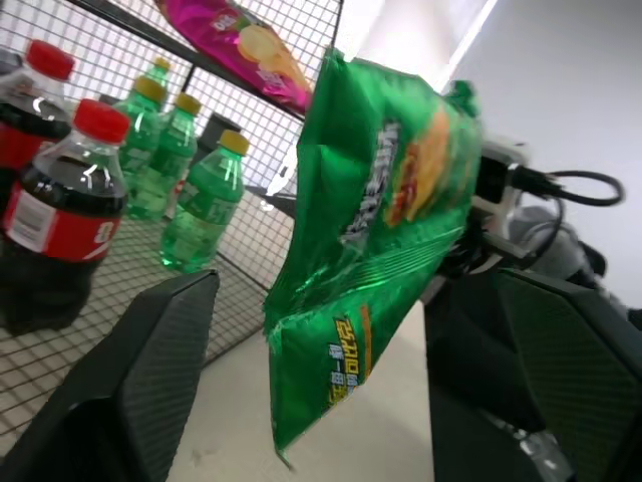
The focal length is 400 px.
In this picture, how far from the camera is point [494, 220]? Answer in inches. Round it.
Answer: 11 inches.
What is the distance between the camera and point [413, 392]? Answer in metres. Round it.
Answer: Roughly 0.48 metres from the viewpoint.
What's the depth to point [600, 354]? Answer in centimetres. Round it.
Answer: I'd say 7 centimetres.
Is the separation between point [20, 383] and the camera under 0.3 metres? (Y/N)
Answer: Y
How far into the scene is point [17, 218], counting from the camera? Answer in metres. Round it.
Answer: Roughly 0.22 metres from the viewpoint.
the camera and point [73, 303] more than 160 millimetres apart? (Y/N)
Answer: Y
